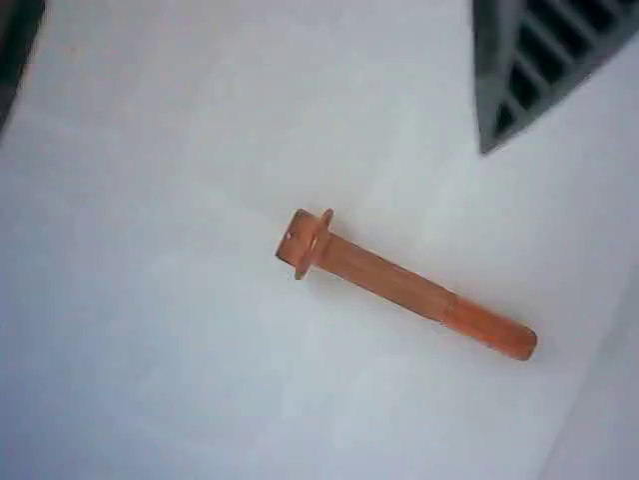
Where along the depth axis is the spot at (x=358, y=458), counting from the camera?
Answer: It's about 239mm away.
